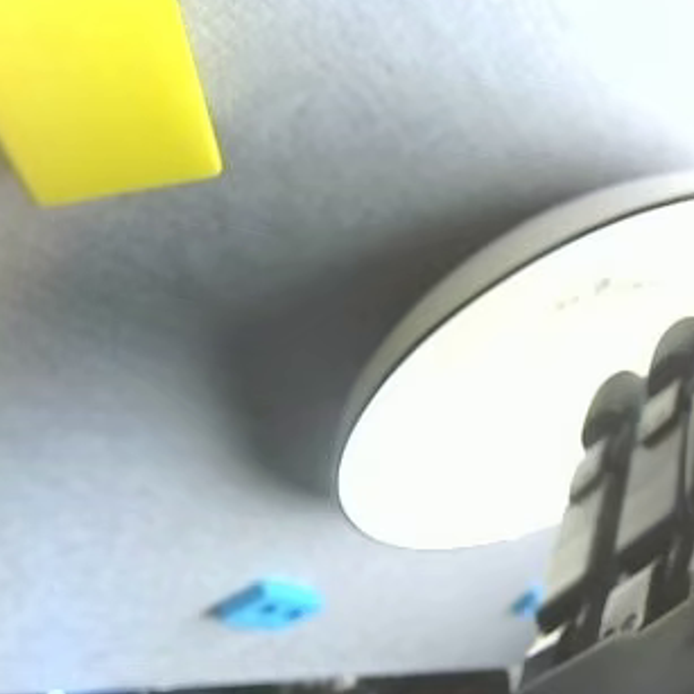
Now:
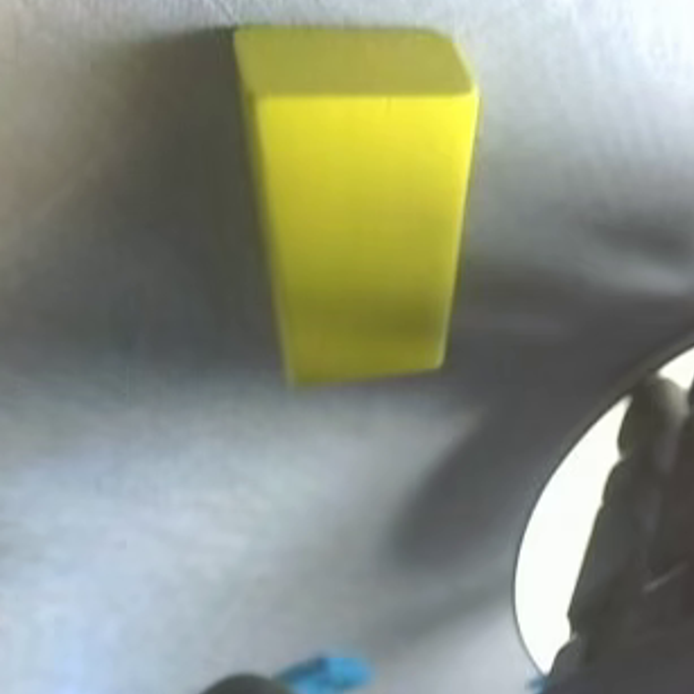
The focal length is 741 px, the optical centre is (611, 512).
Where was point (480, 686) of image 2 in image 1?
[450, 612]
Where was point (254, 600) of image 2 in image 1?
[149, 518]
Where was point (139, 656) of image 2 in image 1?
[41, 590]
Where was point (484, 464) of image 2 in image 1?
[364, 337]
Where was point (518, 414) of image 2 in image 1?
[382, 268]
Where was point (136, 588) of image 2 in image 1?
[0, 508]
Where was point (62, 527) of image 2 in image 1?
out of view
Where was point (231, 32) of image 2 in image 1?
out of view
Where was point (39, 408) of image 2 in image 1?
out of view
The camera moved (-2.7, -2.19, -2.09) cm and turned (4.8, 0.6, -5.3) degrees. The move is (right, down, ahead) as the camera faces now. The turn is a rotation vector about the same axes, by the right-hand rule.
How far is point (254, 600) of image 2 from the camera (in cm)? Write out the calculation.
In image 1: (149, 518)
Lens distortion: small
Corrected for the turn = (149, 518) rotated by (-4.8, -0.6, 5.3) degrees = (136, 537)
Parallax in x = 136 − 254 = -118 px
Pixels from centre = 136 − 611 = -475 px
Depth = (focal length × move right − pixels from centre × move ahead) ÷ parallax = (741 × (-2.7) − (-475) × (-2.09)) ÷ (-118) = (-2000.7 − 992.75) ÷ (-118) = -2993.45 ÷ (-118) = 25.4 cm
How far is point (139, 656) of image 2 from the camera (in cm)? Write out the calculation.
In image 1: (41, 590)
Lens distortion: small
Corrected for the turn = (41, 590) rotated by (-4.8, -0.6, 5.3) degrees = (15, 600)
Parallax in x = 15 − 139 = -124 px
Pixels from centre = 15 − 611 = -596 px
Depth = (focal length × move right − pixels from centre × move ahead) ÷ parallax = (741 × (-2.7) − (-596) × (-2.09)) ÷ (-124) = (-2000.7 − 1245.64) ÷ (-124) = -3246.34 ÷ (-124) = 26.2 cm
